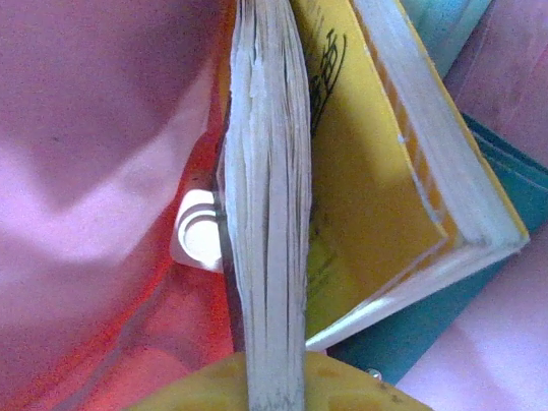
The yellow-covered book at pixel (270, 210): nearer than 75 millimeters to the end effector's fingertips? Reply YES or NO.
YES
